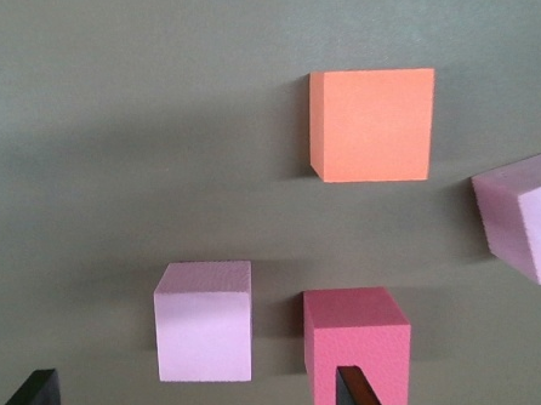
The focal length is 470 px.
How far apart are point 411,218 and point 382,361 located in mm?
101

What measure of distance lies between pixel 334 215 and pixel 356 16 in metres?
0.133

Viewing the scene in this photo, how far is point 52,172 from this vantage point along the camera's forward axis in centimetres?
32.4

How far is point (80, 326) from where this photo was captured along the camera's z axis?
354 mm

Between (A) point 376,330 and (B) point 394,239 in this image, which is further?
(B) point 394,239

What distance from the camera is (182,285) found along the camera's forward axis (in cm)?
29.3

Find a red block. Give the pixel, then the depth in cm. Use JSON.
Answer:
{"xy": [358, 343], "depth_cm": 29.9}

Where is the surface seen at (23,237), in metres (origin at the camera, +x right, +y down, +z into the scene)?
(-0.184, 0.026, 0.334)

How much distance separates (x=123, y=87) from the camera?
31.1 centimetres

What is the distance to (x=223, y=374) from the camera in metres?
0.293

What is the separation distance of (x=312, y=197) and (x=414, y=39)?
0.122 meters

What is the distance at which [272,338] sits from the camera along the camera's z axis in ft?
1.186

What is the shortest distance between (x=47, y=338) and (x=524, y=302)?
36.2 cm

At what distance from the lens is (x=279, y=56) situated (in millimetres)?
310

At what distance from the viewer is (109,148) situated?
0.321 metres

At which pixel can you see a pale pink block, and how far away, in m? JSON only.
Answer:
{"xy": [203, 318], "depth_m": 0.283}

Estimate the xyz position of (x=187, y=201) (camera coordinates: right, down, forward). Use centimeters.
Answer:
(-6.0, 0.0, 33.3)

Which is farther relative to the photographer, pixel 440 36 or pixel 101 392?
pixel 101 392

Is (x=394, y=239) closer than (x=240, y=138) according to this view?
No
